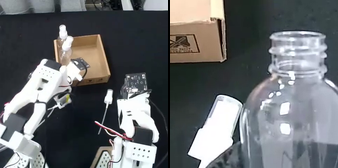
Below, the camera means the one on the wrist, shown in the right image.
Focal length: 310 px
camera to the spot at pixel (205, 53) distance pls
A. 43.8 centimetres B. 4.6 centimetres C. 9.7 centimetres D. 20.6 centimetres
D. 20.6 centimetres
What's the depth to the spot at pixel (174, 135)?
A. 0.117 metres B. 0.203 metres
B. 0.203 metres
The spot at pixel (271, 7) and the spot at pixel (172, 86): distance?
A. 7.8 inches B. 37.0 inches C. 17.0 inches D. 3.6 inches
D. 3.6 inches
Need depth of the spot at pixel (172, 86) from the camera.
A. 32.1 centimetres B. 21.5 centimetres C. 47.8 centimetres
B. 21.5 centimetres
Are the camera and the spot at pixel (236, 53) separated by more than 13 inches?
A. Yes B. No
B. No
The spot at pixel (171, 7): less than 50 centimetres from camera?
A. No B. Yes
B. Yes
